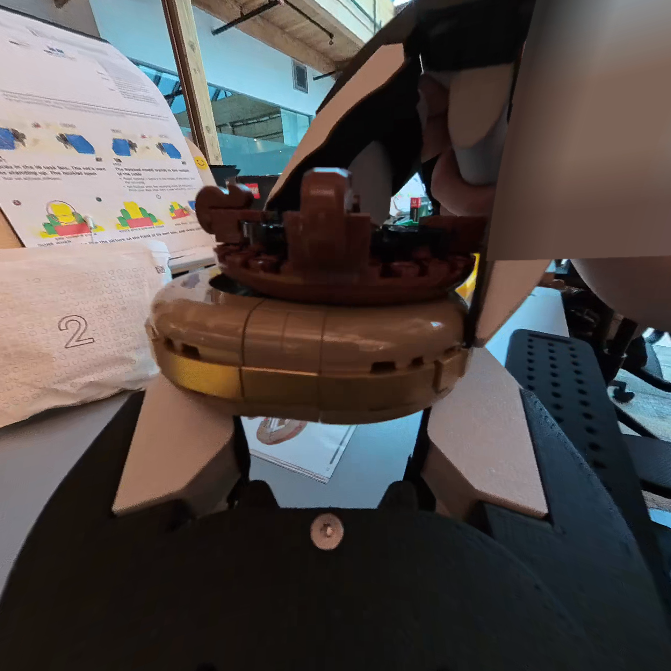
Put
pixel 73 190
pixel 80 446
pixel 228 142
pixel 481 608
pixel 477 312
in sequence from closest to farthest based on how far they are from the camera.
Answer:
1. pixel 481 608
2. pixel 477 312
3. pixel 80 446
4. pixel 73 190
5. pixel 228 142

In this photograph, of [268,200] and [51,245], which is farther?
[51,245]

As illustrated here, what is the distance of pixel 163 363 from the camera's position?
0.068m

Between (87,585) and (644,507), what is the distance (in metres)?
0.310

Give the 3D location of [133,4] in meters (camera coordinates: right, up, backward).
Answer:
(-2.231, 3.650, -3.106)

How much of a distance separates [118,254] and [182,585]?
46.3 cm

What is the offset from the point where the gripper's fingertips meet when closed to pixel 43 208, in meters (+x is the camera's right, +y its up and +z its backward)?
(-0.377, 0.150, -0.212)

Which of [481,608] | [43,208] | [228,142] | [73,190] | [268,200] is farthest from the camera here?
[228,142]

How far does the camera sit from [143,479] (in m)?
0.062

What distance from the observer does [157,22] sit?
3304mm

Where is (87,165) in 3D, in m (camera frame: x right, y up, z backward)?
(-0.355, 0.244, -0.403)

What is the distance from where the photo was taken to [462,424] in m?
0.074

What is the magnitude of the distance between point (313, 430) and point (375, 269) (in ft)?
0.894

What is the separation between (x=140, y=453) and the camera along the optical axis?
0.068 meters

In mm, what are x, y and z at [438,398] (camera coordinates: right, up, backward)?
(25, -15, -69)

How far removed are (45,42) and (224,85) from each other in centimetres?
515.0

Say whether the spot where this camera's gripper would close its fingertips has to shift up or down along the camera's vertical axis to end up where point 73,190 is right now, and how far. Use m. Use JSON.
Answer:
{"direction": "up", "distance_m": 0.185}

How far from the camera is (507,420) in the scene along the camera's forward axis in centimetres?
7.5

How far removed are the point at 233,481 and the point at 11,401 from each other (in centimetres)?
41.7

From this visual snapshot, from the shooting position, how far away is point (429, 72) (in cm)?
12.2

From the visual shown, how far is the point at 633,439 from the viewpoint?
0.388m

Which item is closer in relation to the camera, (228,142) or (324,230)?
(324,230)

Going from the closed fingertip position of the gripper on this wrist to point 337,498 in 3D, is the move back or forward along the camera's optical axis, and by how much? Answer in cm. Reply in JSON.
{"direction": "forward", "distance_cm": 8.2}

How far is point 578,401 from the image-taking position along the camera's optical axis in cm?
29.5

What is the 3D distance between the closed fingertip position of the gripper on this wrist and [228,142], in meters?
5.597

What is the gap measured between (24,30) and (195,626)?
2.417ft

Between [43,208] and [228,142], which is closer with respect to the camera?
[43,208]
